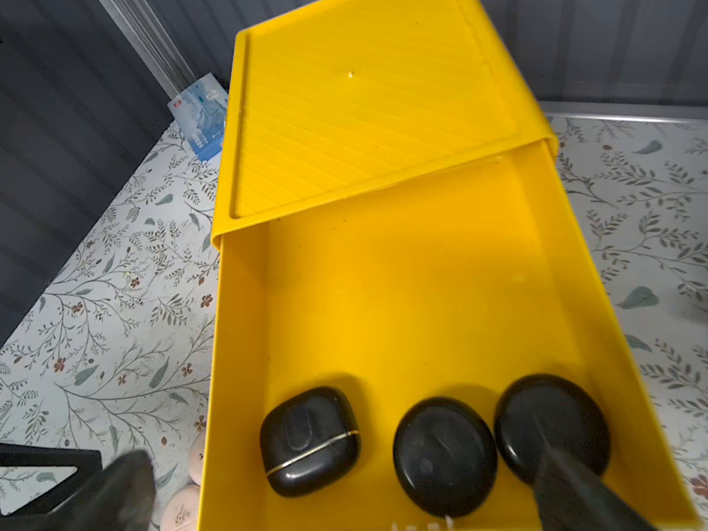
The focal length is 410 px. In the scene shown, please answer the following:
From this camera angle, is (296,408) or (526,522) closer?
(526,522)

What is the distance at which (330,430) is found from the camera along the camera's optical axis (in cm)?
21.3

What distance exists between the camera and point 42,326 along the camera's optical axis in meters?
0.560

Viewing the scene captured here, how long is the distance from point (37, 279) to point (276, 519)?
0.619 meters

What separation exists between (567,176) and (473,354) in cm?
30.4

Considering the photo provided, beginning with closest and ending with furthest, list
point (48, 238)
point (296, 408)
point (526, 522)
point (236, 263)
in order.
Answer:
point (526, 522) < point (296, 408) < point (236, 263) < point (48, 238)

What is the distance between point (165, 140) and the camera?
700 mm

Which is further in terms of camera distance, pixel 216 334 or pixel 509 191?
pixel 509 191

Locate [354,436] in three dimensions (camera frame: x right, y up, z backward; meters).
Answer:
(0.000, -0.081, -0.213)

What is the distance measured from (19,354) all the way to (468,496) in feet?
2.013

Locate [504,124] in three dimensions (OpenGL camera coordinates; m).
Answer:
(0.078, 0.069, -0.211)

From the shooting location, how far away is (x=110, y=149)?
689mm

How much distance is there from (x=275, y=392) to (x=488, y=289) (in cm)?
13.8

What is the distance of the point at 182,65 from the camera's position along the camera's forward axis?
741mm

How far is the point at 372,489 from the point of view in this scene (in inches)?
8.41

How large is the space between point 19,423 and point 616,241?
0.686 metres

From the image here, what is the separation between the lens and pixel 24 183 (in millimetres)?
588

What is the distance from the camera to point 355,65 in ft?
0.886

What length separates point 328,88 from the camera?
0.872 ft

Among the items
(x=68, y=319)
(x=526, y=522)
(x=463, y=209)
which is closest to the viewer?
(x=526, y=522)

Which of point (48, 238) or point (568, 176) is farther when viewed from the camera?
point (48, 238)

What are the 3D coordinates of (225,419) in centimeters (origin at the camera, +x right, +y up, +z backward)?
(-6.3, -7.0, -20.3)

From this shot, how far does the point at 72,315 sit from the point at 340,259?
0.471 m
